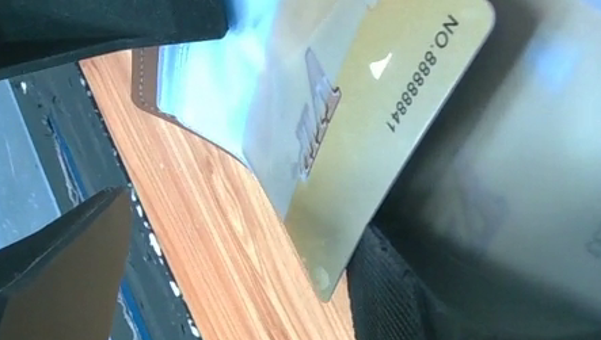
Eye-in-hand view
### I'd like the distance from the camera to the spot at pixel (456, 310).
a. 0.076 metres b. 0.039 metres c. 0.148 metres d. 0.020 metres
a.

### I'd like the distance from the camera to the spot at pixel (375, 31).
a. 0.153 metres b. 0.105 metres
b.

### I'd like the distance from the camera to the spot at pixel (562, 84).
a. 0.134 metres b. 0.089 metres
b.

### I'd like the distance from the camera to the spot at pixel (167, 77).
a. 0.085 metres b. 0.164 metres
b.

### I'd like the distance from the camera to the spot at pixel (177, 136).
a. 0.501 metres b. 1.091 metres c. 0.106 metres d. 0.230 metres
d.

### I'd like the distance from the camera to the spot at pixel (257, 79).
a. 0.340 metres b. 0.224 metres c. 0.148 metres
c.

